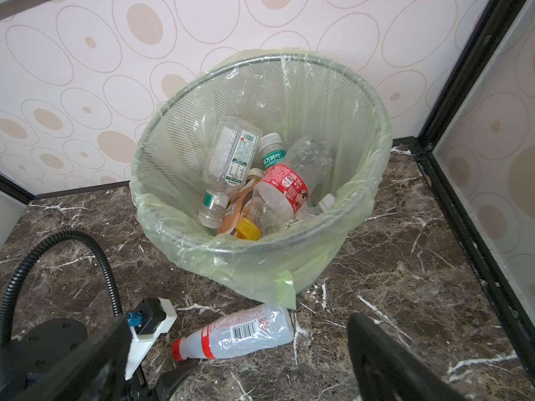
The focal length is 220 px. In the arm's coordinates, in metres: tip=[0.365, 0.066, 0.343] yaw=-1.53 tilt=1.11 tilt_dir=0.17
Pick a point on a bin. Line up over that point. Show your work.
Bin: at (293, 92)
Where the gripper would land: (288, 360)
Gap right in the image ≈ 0.061 m
Gap up in the image ≈ 0.273 m
Image right, in the arm's axes = (cos(yaw), sin(yaw)) = (cos(-1.53), sin(-1.53)) = (0.041, -0.999)
Image up, in the arm's axes = (-sin(yaw), cos(yaw)) = (0.999, 0.041)
Move = gap right × image right + gap up × image up = 0.061 × (0.041, -0.999) + 0.273 × (0.999, 0.041) = (0.275, -0.050) m
Goal = tip + move = (0.365, 0.066) + (0.275, -0.050) = (0.640, 0.016) m
Distance to move = √(0.275² + (-0.050)²) = 0.280 m
Already lined up (within 0.02 m)? 0.280 ≥ 0.02, so no
